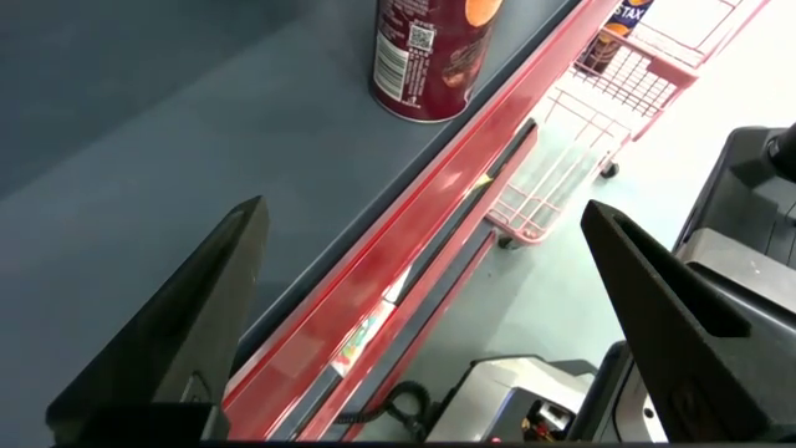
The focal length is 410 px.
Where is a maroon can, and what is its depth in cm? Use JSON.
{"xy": [432, 31], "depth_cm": 19.8}
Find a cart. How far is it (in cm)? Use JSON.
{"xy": [634, 88], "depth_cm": 76.0}
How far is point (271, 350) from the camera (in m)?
0.172
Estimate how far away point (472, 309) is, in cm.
116.2
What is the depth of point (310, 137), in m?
0.232
